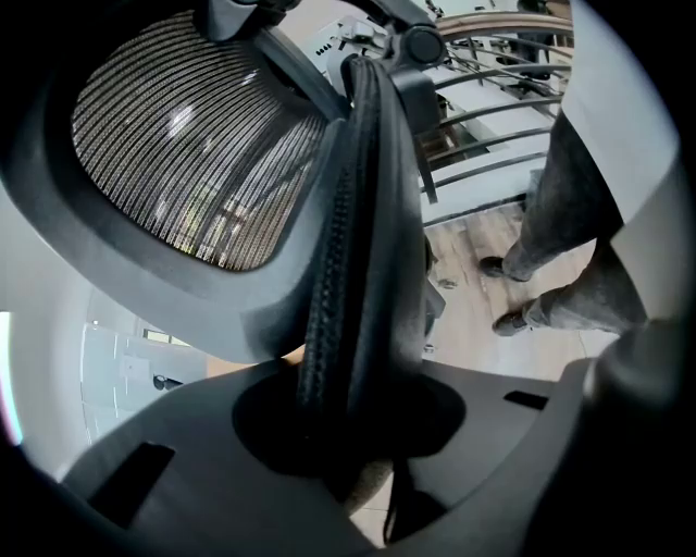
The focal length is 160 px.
[request] Is pixel (446, 230) nearer the camera than pixel (479, 248) is? (yes/no)
[reply] No.
[request] What distance separates pixel (460, 270) from the camera in centimeters?
[reply] Around 87.4 centimetres.
[request] Pixel (447, 285) and pixel (426, 223): which of them is farther from the lens?
[reply] Pixel (426, 223) is the farther one.
[request] Depth of pixel (454, 244) from the viewer in centimeters?
[reply] Around 93.2 centimetres.
[request] Estimate the camera's range to pixel (476, 187). (in centimeters)
[reply] It's roughly 77.8 centimetres from the lens.
[request] How long would a straight line from pixel (476, 187) to pixel (446, 230) be in centimeters?
[reply] ~33.7 centimetres
[request] Distance of pixel (460, 270) relative to pixel (454, 244) in centimeters?
[reply] Around 17.9 centimetres.
